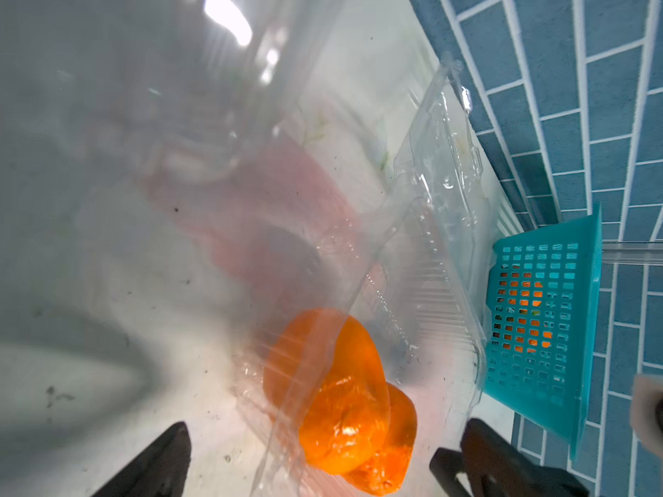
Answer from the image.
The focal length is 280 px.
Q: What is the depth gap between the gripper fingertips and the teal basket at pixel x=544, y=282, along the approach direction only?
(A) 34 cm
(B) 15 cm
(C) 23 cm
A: C
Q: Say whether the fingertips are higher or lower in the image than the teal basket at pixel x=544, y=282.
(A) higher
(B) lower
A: B
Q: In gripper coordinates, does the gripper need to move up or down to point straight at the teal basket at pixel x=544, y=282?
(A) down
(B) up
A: A
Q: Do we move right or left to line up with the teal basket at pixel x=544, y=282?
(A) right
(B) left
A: A
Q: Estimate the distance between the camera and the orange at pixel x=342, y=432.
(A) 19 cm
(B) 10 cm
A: B
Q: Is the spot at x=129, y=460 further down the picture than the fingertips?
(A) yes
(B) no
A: A
